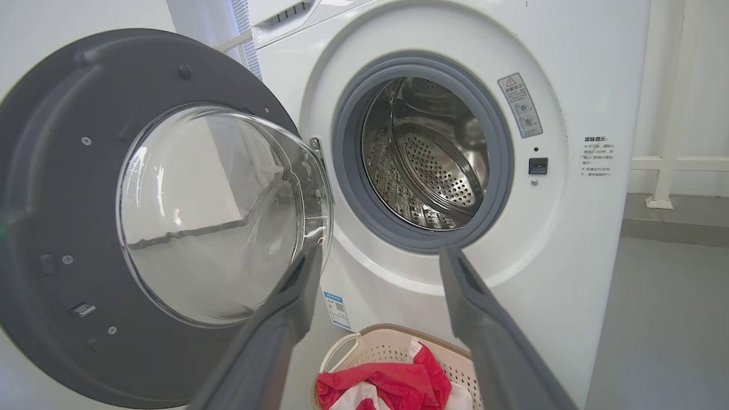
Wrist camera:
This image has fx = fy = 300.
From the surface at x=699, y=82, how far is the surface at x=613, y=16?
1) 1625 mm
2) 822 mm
2
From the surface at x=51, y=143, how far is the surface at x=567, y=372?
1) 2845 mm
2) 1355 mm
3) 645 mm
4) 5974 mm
3
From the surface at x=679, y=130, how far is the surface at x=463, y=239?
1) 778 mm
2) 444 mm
1
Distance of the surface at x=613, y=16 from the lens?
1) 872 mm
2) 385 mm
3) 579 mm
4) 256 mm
4
